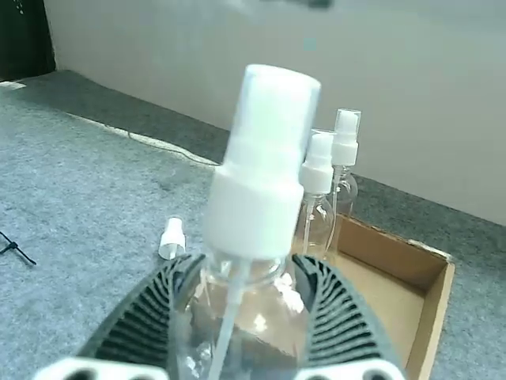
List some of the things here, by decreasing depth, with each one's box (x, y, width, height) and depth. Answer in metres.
cardboard box: [328, 219, 127, 161]; 0.323 m
white spray cap: [158, 216, 28, 44]; 0.310 m
white spray cap: [332, 108, 29, 58]; 0.268 m
white spray cap: [300, 130, 35, 64]; 0.234 m
white spray cap: [204, 65, 116, 195]; 0.090 m

